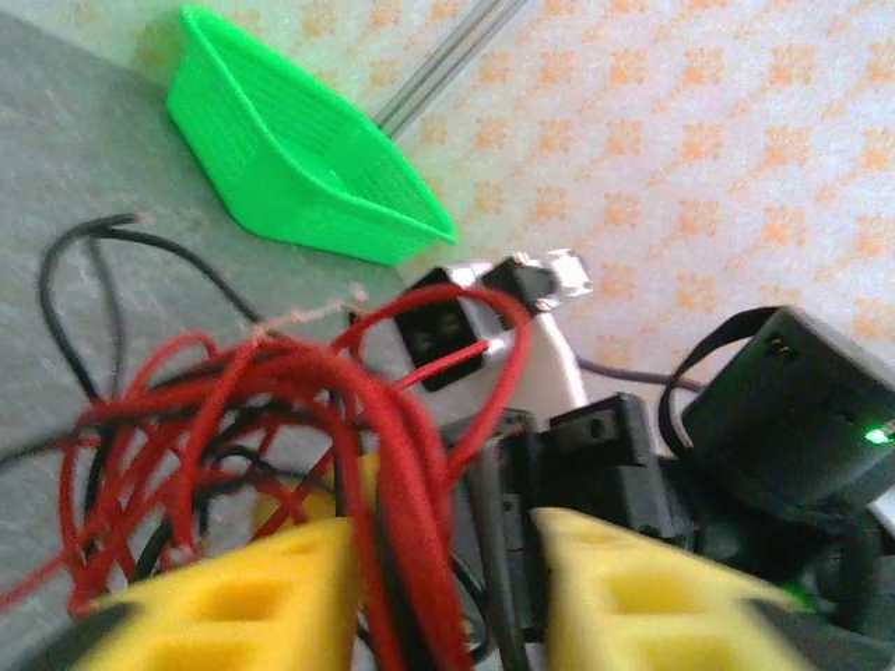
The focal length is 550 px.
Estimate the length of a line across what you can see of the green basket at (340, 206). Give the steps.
True size ≈ 32.6 cm
Edges: (175, 78), (417, 251)
Apparent size = √((417 − 175)² + (251 − 78)²) = 297 px
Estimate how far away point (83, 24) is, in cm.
50.9
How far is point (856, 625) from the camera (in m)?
0.20
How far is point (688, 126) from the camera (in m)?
0.69
